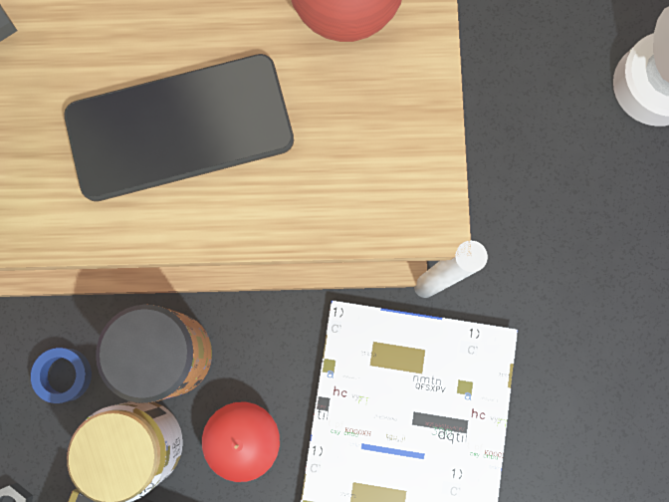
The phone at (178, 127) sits 47.1 centimeters from the camera.
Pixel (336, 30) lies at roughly 44.9 centimeters from the camera.
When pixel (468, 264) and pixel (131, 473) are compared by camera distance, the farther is pixel (131, 473).
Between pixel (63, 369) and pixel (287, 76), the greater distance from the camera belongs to pixel (63, 369).
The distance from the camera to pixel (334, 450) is 62.8 centimeters.
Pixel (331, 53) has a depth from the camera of 48.9 centimeters.
